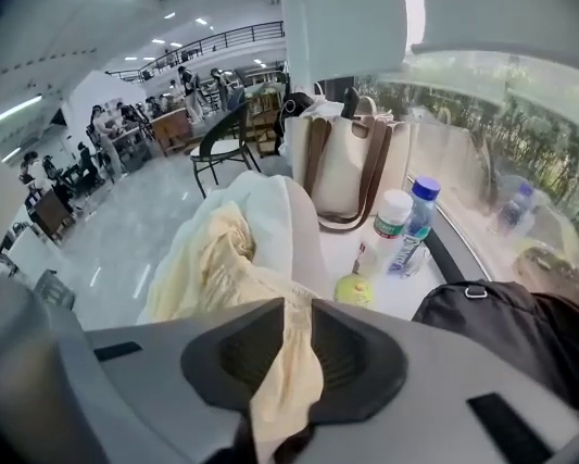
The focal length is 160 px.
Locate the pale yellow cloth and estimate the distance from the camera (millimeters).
217,267, 206 mm
